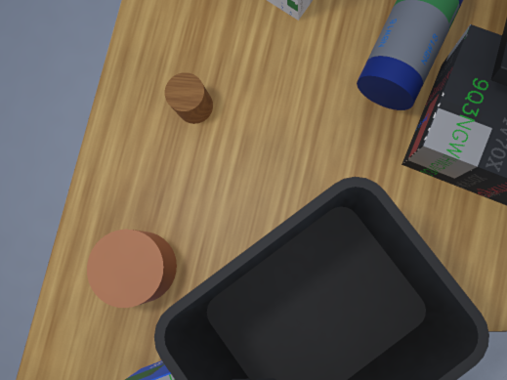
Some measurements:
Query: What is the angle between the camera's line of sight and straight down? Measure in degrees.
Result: 12
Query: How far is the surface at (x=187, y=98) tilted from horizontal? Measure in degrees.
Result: 0
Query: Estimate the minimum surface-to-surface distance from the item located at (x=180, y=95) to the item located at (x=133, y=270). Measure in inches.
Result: 3.4
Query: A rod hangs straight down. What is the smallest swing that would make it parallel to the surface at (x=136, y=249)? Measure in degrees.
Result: 90
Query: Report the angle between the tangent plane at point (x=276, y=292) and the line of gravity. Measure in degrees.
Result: 90
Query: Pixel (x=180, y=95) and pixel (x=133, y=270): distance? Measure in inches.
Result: 4.9
